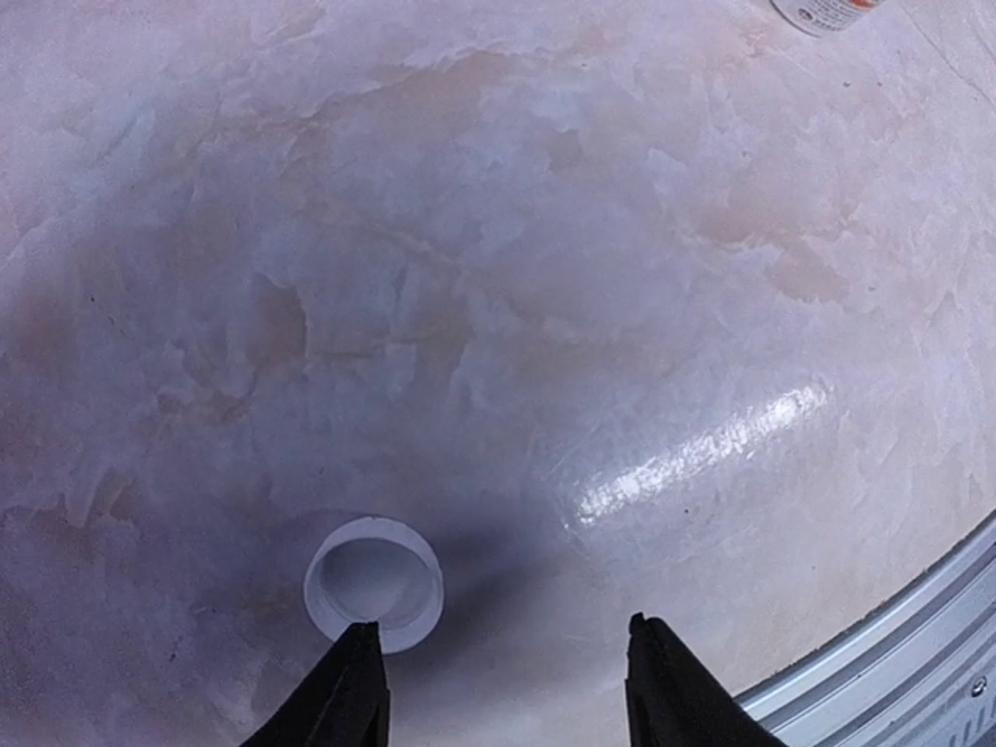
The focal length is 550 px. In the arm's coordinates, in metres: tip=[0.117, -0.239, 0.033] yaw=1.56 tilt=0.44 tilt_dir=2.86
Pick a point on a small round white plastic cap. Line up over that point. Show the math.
Small round white plastic cap: at (375, 568)
Where the gripper would land: (490, 586)
Gap right in the picture ≈ -0.026 m
Gap up in the picture ≈ 0.006 m
Picture right, in the arm's axes = (cos(yaw), sin(yaw)) = (cos(1.56), sin(1.56)) = (0.011, 1.000)
Picture up, in the arm's axes = (-sin(yaw), cos(yaw)) = (-1.000, 0.011)
Move = gap right × picture right + gap up × picture up = -0.026 × (0.011, 1.000) + 0.006 × (-1.000, 0.011) = (-0.006, -0.026) m
New position = tip + move = (0.117, -0.239) + (-0.006, -0.026) = (0.111, -0.265) m
Distance to move = √((-0.006)² + (-0.026)²) = 0.027 m
Lined up already (within 0.02 m)? 0.027 ≥ 0.02, so no
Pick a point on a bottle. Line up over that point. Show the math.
Bottle: at (817, 22)
Where the gripper would land: (490, 586)
Gap right in the picture ≈ 0.098 m
Gap up in the picture ≈ 0.152 m
Picture right, in the arm's axes = (cos(yaw), sin(yaw)) = (cos(1.56), sin(1.56)) = (0.011, 1.000)
Picture up, in the arm's axes = (-sin(yaw), cos(yaw)) = (-1.000, 0.011)
Move = gap right × picture right + gap up × picture up = 0.098 × (0.011, 1.000) + 0.152 × (-1.000, 0.011) = (-0.151, 0.100) m
New position = tip + move = (0.117, -0.239) + (-0.151, 0.100) = (-0.034, -0.139) m
Distance to move = √((-0.151)² + 0.100²) = 0.181 m
Lined up already (within 0.02 m)? 0.181 ≥ 0.02, so no
